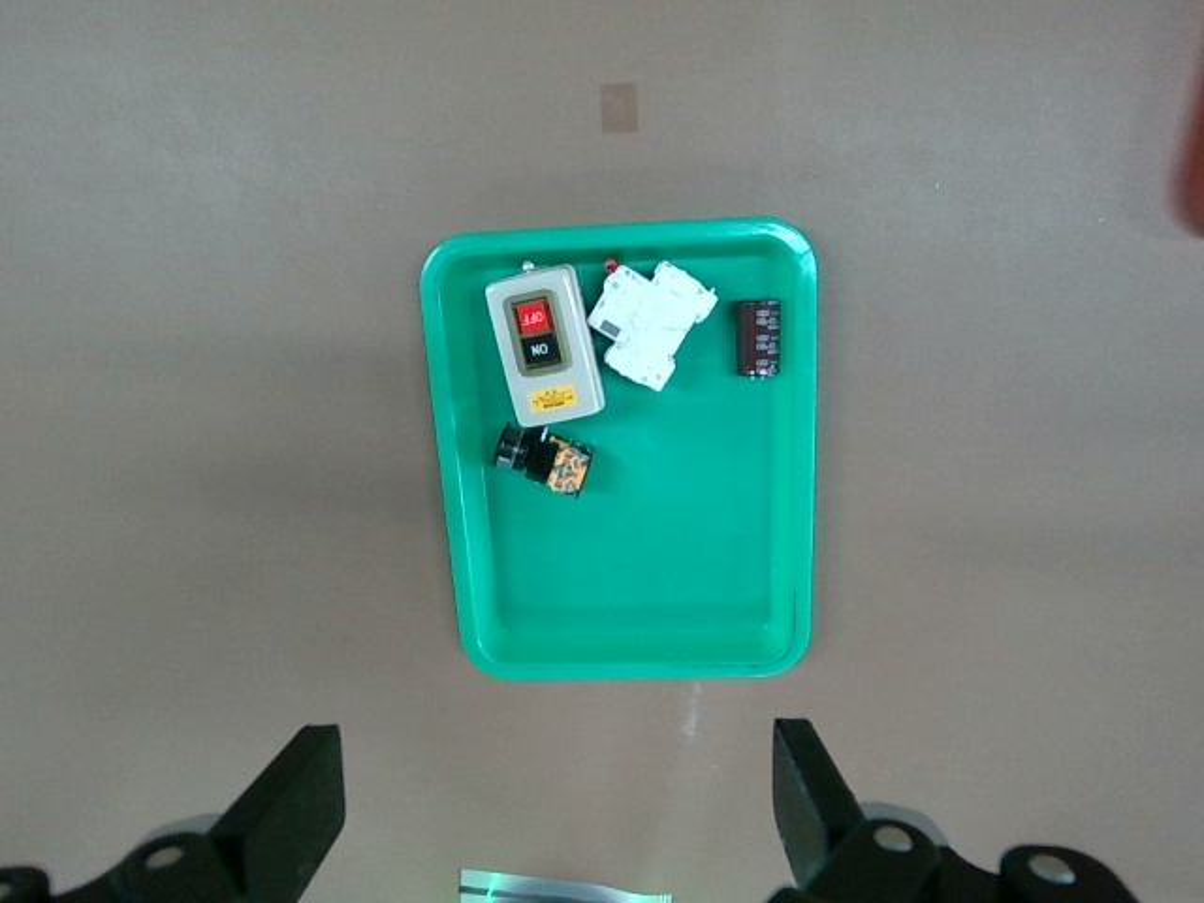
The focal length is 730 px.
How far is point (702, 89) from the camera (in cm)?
46.7
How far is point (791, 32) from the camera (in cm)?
45.5
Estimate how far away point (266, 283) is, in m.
0.52
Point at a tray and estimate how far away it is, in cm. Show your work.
Position in the image: (670, 572)
Opposite edges: (617, 226), (632, 678)
Apparent span = √((632 - 617)² + (678 - 226)²) = 452 px
True span ≈ 33.0 cm
Distance from the camera = focal length · true span / apparent span = 730 · 33.0 / 452 = 53.3 cm
